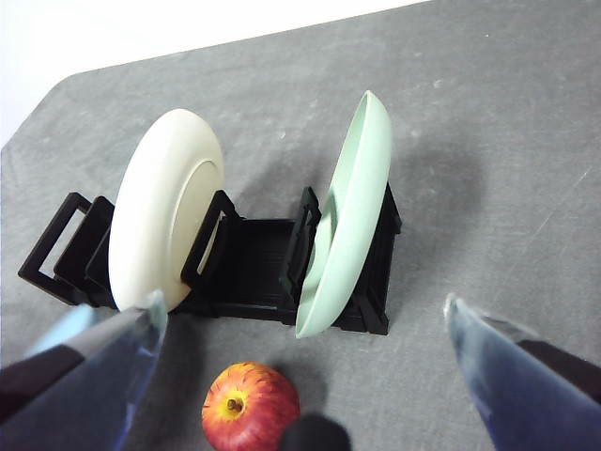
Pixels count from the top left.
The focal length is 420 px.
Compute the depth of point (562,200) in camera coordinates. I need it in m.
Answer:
0.390
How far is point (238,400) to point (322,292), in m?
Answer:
0.120
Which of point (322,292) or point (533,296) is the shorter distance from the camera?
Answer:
point (322,292)
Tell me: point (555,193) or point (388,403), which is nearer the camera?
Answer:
point (388,403)
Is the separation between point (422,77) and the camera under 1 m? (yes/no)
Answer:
Yes.
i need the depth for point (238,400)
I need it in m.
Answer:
0.316
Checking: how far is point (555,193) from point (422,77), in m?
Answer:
0.244
